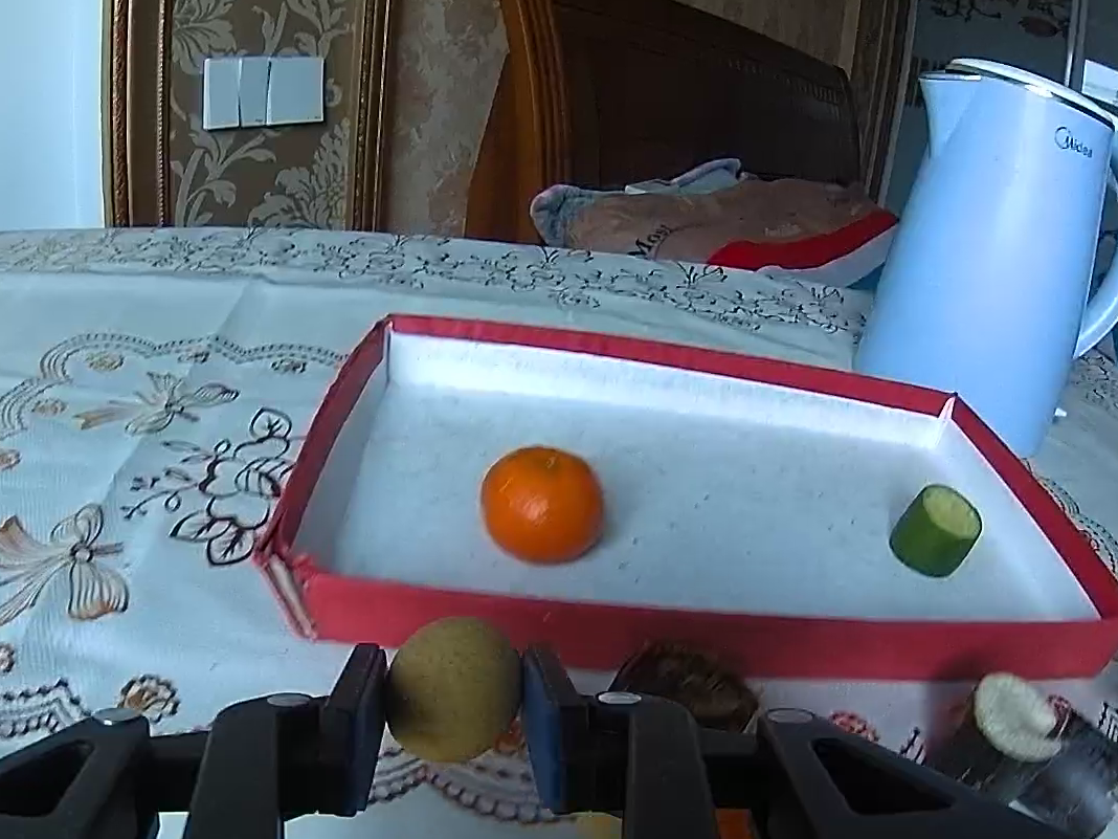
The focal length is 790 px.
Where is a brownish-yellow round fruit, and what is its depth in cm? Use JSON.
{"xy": [452, 687], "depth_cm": 13.6}
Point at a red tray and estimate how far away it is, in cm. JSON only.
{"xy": [722, 627], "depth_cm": 21.5}
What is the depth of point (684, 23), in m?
1.416
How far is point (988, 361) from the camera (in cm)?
38.8
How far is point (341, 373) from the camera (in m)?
0.314
